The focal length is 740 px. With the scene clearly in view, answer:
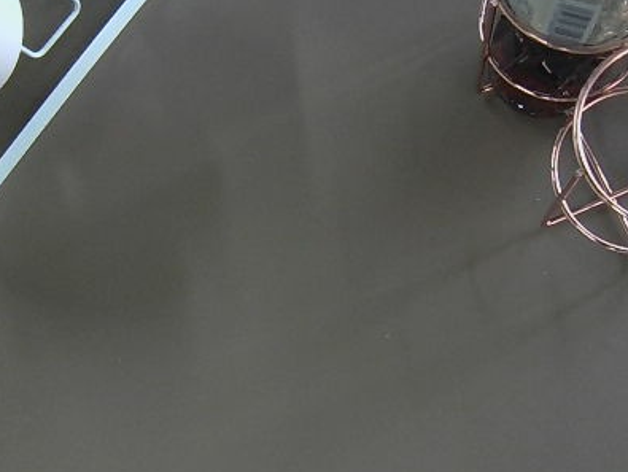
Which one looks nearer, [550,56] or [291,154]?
[550,56]

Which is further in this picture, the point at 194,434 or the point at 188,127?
the point at 188,127

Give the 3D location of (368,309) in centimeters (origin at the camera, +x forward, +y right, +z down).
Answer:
(42.9, 3.1, 4.3)

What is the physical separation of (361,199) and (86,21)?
211mm

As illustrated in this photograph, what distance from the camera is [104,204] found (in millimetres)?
465

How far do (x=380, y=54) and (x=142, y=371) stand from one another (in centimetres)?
23.8

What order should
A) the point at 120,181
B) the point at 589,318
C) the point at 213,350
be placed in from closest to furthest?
the point at 589,318 → the point at 213,350 → the point at 120,181

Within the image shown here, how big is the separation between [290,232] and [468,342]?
123mm

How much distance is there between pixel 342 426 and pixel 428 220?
130 mm

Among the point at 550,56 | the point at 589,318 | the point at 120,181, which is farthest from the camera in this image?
the point at 120,181

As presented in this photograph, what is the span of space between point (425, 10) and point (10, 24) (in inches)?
9.18

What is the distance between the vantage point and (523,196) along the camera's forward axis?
42.8 cm

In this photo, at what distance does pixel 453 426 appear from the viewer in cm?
40.9

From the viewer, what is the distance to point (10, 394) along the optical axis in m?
0.450

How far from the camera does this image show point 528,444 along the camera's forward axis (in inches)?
15.78

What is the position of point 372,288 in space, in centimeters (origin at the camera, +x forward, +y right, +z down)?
(43.1, 3.4, 3.1)

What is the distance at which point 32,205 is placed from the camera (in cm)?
47.2

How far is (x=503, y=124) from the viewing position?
17.25 inches

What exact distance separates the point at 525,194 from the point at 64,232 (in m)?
0.279

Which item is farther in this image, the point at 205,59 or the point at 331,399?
the point at 205,59

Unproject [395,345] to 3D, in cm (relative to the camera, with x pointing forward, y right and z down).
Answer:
(42.2, 4.7, 6.3)

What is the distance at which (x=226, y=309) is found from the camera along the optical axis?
17.37 inches

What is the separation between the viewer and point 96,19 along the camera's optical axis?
48.7cm
